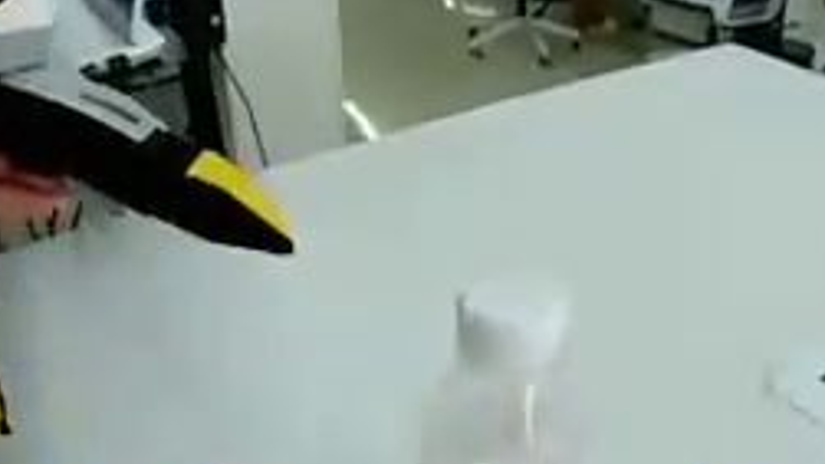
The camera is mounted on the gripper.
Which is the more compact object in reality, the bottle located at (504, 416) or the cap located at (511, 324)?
cap

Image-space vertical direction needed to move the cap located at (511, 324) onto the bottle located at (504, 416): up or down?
down

